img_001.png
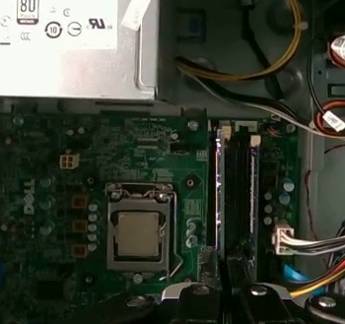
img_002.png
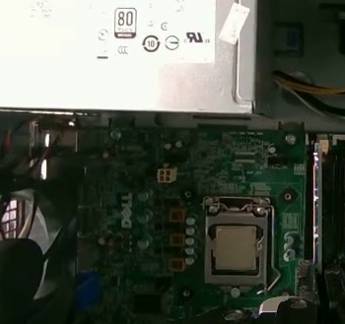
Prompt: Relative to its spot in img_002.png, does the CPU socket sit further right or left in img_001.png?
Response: left

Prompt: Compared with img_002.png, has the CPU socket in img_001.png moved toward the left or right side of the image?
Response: left

